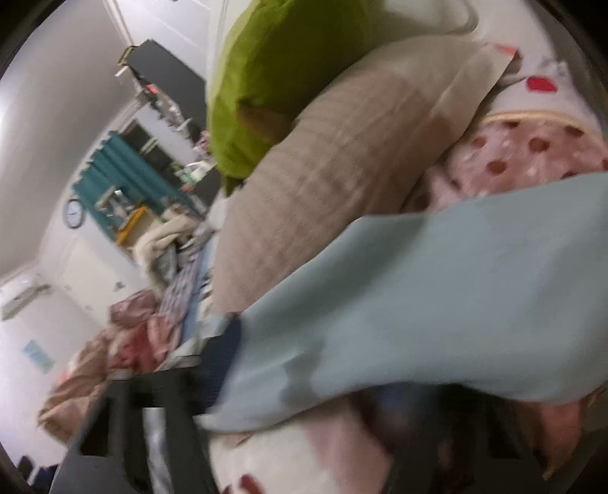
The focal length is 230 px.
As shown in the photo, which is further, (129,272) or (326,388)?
(129,272)

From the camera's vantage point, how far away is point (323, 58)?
0.521ft

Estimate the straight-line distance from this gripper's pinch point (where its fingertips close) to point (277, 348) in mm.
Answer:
24

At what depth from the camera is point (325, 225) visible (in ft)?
0.47

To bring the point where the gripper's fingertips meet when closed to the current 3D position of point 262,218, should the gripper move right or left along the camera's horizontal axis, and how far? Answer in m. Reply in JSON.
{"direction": "left", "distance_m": 0.027}

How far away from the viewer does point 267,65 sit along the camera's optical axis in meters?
0.16

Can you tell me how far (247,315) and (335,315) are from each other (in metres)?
0.05

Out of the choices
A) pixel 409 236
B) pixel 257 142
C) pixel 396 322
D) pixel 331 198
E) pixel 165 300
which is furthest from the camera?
pixel 165 300

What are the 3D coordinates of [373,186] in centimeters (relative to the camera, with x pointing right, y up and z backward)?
(4.8, 4.6, -14.0)

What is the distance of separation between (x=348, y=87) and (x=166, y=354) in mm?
578

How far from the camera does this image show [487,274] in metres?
0.08

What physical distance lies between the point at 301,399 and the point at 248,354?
4.8 centimetres

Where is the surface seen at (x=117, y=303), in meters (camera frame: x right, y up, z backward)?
(-0.942, -0.239, -0.934)

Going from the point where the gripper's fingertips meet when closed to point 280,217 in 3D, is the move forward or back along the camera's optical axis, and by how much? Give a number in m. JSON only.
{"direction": "forward", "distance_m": 0.025}

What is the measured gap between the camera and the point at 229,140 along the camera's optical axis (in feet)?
0.89

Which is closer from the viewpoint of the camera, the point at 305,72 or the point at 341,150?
the point at 341,150

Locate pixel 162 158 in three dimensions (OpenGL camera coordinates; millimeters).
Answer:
(-1868, 1364, -2594)

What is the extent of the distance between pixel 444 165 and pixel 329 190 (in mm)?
102

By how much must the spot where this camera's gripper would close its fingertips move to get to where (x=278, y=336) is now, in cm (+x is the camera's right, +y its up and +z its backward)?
(-1.3, -1.1, -0.6)

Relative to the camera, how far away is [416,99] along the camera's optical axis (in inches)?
5.22

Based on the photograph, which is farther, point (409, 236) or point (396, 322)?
point (409, 236)

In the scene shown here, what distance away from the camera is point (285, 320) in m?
0.14

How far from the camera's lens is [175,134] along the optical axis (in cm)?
252.7

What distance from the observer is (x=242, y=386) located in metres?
0.14

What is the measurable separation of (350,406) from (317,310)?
0.189 ft

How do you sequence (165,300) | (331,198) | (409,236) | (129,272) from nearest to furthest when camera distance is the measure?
1. (409,236)
2. (331,198)
3. (165,300)
4. (129,272)

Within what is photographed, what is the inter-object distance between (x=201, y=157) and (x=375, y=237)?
2.43m
